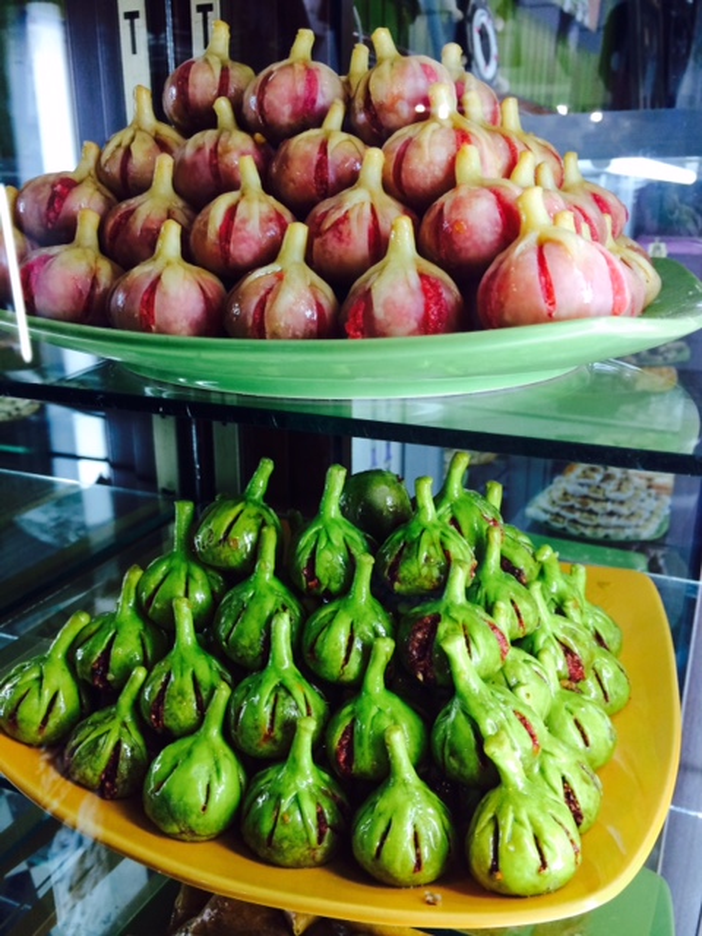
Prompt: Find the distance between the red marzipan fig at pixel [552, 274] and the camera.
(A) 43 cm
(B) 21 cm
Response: (A) 43 cm

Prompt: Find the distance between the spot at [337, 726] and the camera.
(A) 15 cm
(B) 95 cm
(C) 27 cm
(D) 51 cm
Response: (D) 51 cm

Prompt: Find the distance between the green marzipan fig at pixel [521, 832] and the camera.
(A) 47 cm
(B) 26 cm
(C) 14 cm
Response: (A) 47 cm

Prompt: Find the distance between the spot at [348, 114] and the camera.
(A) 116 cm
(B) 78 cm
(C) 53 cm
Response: (C) 53 cm

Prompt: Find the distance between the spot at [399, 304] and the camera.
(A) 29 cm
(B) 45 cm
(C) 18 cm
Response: (B) 45 cm

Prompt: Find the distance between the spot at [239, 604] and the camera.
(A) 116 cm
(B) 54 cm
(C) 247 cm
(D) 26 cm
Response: (B) 54 cm

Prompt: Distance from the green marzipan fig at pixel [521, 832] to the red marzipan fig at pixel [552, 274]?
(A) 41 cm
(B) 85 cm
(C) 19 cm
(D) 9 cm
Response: (C) 19 cm

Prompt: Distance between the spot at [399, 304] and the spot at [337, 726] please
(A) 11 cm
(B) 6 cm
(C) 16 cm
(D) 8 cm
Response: (C) 16 cm

